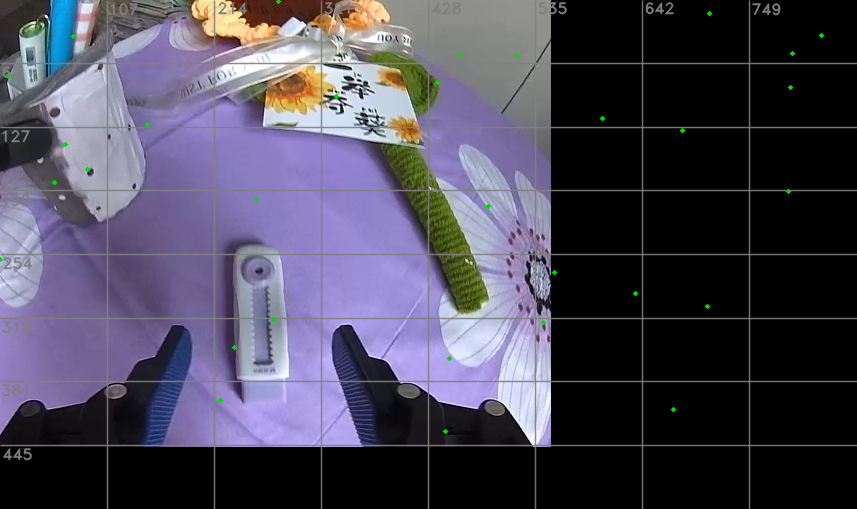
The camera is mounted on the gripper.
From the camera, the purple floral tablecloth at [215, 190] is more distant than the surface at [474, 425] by 0.13 meters.
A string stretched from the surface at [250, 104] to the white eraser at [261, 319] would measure 0.17 meters.
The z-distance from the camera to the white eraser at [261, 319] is 0.14 meters.
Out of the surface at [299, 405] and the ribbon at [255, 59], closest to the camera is the surface at [299, 405].
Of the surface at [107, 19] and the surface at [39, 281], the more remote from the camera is the surface at [39, 281].
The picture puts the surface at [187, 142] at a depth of 0.20 meters.
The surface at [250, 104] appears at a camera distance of 0.23 meters.
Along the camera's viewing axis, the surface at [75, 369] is 0.12 meters out.
